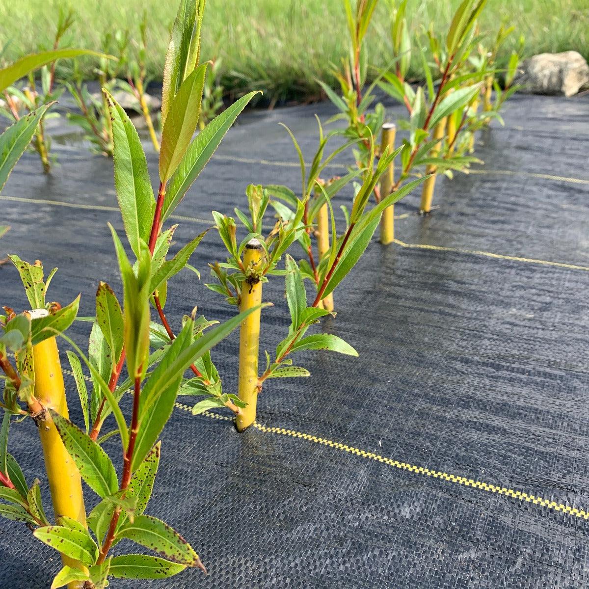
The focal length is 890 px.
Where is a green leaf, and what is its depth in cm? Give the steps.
Location: (131, 177)
Edges: (105, 90), (138, 256)
Apparent size = sqrt((138 - 105)^2 + (256 - 90)^2) = 169 px
Real size ≈ 8.5 cm
Distance = focal length * real size / apparent size = 890 * 8.5 / 169 = 44.8 cm
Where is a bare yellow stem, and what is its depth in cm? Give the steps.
Location: (52, 440)
Edges: (43, 341), (77, 588)
Apparent size = sqrt((77 - 43)^2 + (588 - 341)^2) = 249 px
Real size ≈ 13.2 cm
Distance = focal length * real size / apparent size = 890 * 13.2 / 249 = 47.2 cm
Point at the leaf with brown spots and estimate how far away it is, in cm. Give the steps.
Location: (159, 539)
Edges: (127, 523), (198, 559)
Apparent size = sqrt((198 - 127)^2 + (559 - 523)^2) = 80 px
Real size ≈ 3.9 cm
Distance = focal length * real size / apparent size = 890 * 3.9 / 80 = 43.4 cm
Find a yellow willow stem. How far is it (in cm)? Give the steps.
Location: (250, 336)
Edges: (245, 428), (254, 239)
Apparent size = sqrt((254 - 245)^2 + (428 - 239)^2) = 189 px
Real size ≈ 13.4 cm
Distance = focal length * real size / apparent size = 890 * 13.4 / 189 = 63.1 cm
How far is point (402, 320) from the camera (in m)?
0.83
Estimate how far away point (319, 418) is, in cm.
67.7
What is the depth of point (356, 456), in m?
0.63
